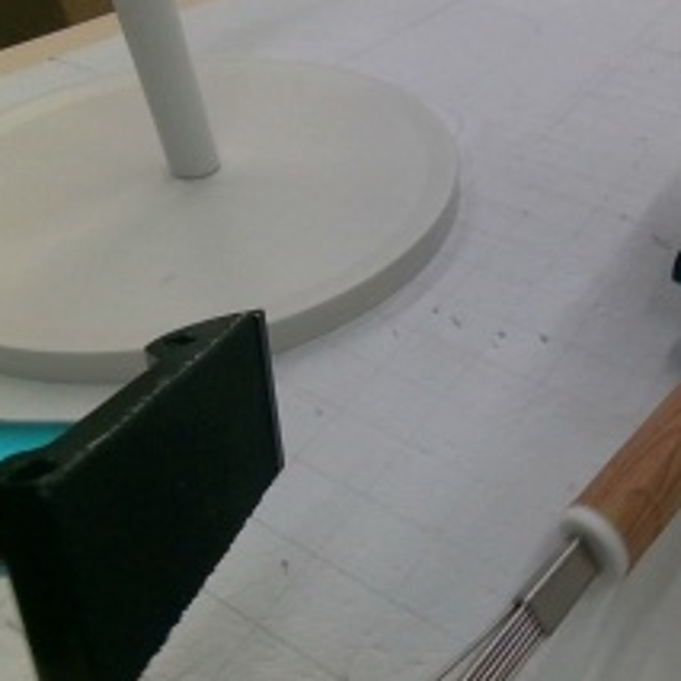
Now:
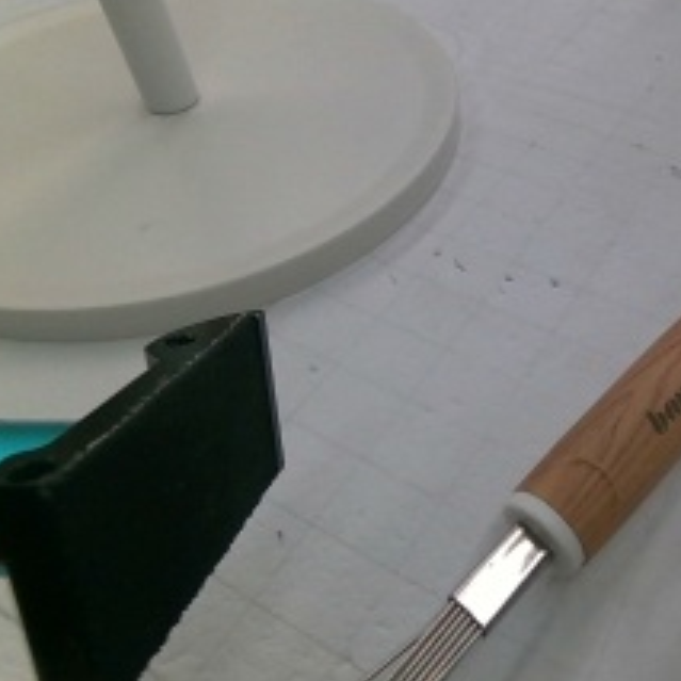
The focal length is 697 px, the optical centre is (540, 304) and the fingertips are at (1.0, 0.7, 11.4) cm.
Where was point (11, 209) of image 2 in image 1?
[42, 261]
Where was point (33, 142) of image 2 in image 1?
[65, 201]
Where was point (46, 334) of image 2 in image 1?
[70, 375]
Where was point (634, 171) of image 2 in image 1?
[620, 239]
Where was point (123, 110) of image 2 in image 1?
[149, 174]
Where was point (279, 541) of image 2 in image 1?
[284, 570]
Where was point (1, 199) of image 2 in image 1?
[33, 252]
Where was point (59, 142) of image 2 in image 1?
[89, 201]
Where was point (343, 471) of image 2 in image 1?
[346, 507]
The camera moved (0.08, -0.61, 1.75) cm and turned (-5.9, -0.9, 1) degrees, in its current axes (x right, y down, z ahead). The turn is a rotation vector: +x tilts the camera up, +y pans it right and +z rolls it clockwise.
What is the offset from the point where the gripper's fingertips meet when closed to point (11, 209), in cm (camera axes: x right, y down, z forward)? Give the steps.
Same point in image 1: (42, 261)
Lens distortion: small
Without the rotation = (42, 261) rotated by (5.9, 0.9, -1) degrees = (52, 198)
Parallax in x = 52 − 11 = 41 px
Pixels from centre = 52 − 540 = -488 px
Depth = (focal length × move right − pixels from centre × move ahead) ÷ parallax = (697 × 0.08 − (-488) × 1.75) ÷ 41 = (55.76 − (-854)) ÷ 41 = 909.76 ÷ 41 = 22.2 cm
Right of the camera ≈ -17.1 cm
Down from the camera ≈ -3.1 cm
From the fingertips = (right, down, depth) − fingertips = (-17.1, -3.1, 22.2) − (1.0, 0.7, 11.4) = (-18.1, -3.8, 10.8) cm
Would the fingertips close on that exact spot? no
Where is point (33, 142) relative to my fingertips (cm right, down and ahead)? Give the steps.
Same point in image 1: (65, 201)
Lens distortion: small
Without the rotation = (65, 201) rotated by (5.9, 0.9, -1) degrees = (69, 136)
Parallax in x = 69 − 33 = 36 px
Pixels from centre = 69 − 540 = -471 px
Depth = (focal length × move right − pixels from centre × move ahead) ÷ parallax = (697 × 0.08 − (-471) × 1.75) ÷ 36 = (55.76 − (-824.25)) ÷ 36 = 880.01 ÷ 36 = 24.4 cm
Right of the camera ≈ -18.0 cm
Down from the camera ≈ -5.7 cm
From the fingertips = (right, down, depth) − fingertips = (-18.0, -5.7, 24.4) − (1.0, 0.7, 11.4) = (-19.0, -6.4, 13.0) cm
Would the fingertips close on that exact spot? no
